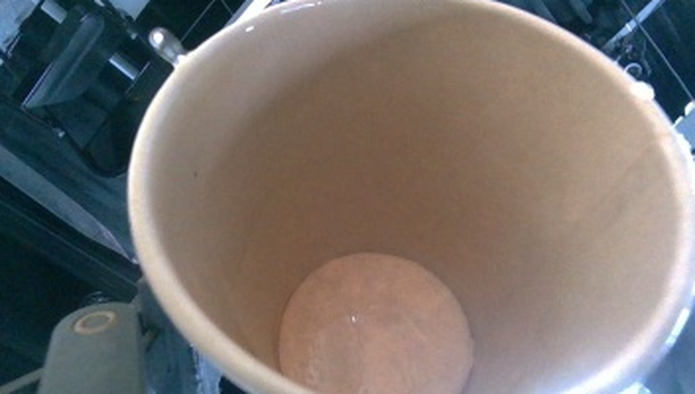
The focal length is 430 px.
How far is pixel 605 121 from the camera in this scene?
0.075 metres

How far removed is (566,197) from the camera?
8.4 cm

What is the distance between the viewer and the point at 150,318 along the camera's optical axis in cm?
6.7

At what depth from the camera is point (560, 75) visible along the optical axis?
80 millimetres

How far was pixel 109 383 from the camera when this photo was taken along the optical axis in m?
0.053

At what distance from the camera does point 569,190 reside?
0.083 meters

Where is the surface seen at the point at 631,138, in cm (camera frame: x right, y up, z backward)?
(4.7, 1.0, -7.1)

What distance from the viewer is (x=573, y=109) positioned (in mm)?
80

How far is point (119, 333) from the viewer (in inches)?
2.39

